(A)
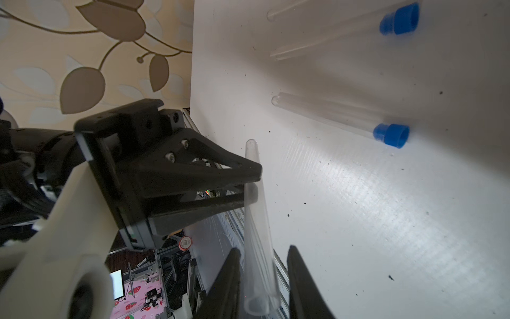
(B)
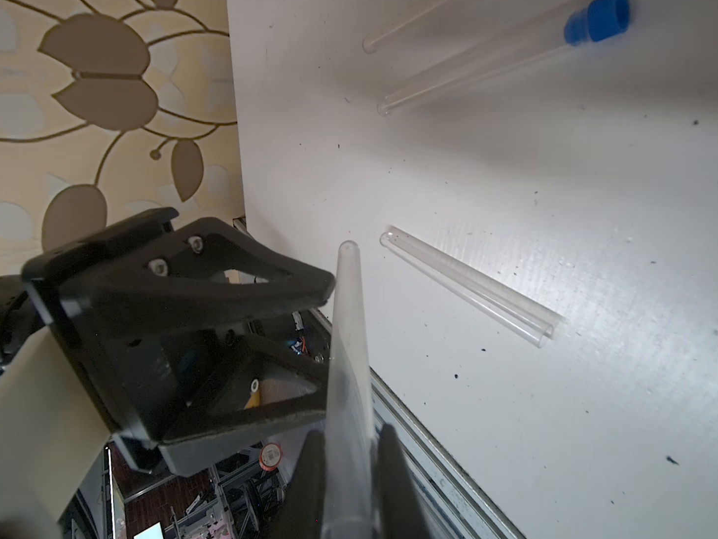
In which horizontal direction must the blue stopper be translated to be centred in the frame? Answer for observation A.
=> left
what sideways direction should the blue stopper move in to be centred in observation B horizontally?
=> left
